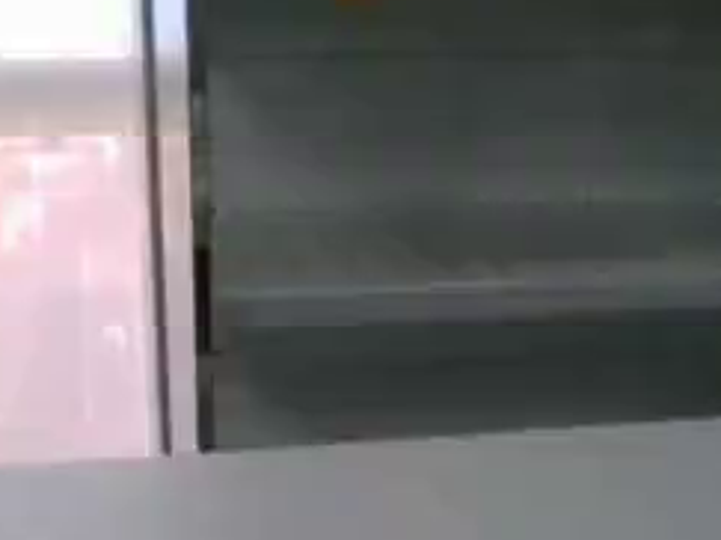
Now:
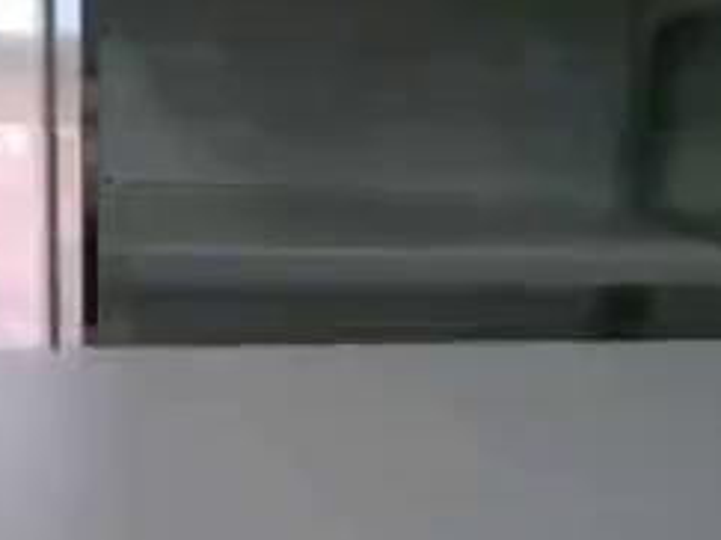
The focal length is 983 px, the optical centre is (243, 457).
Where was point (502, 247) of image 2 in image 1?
[649, 267]
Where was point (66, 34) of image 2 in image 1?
[168, 48]
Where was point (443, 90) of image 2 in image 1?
[571, 92]
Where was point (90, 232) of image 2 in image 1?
[202, 281]
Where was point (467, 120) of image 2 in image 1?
[598, 122]
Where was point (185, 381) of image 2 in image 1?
[328, 498]
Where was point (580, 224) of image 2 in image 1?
out of view
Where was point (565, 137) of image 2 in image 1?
[708, 134]
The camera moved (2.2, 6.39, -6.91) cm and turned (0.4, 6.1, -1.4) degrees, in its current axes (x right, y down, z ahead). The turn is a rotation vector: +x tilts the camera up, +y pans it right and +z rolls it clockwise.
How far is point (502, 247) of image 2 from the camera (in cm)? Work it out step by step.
Same point in image 1: (649, 267)
Lens distortion: small
Corrected for the turn = (649, 267) rotated by (-0.4, -6.1, 1.4) degrees = (535, 289)
Shift in y = 289 − 247 = 42 px
Pixels from centre = 289 − 457 = -168 px
Depth = (focal length × move down − pixels from centre × move ahead) ÷ shift = (983 × 6.39 − (-168) × (-6.91)) ÷ 42 = (6281.37 − 1160.88) ÷ 42 = 5120.49 ÷ 42 = 121.9 cm
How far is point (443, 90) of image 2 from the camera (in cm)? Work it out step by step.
Same point in image 1: (571, 92)
Lens distortion: small
Corrected for the turn = (571, 92) rotated by (-0.4, -6.1, 1.4) degrees = (466, 117)
Shift in y = 117 − 90 = 27 px
Pixels from centre = 117 − 457 = -340 px
Depth = (focal length × move down − pixels from centre × move ahead) ÷ shift = (983 × 6.39 − (-340) × (-6.91)) ÷ 27 = (6281.37 − 2349.4) ÷ 27 = 3931.97 ÷ 27 = 145.6 cm
